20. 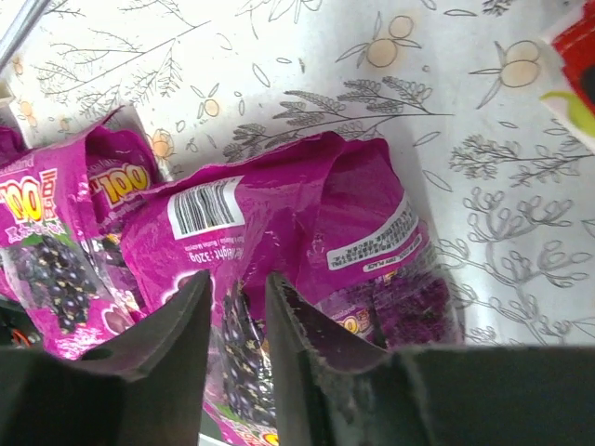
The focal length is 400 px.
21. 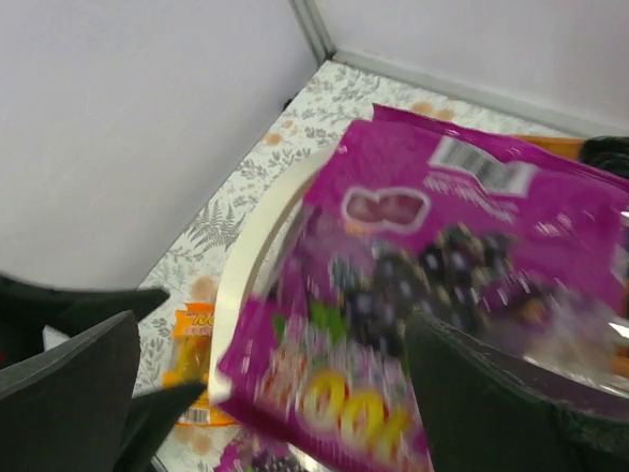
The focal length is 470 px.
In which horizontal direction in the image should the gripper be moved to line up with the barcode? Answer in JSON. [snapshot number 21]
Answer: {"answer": "right"}
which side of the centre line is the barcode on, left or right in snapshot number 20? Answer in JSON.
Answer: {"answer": "left"}
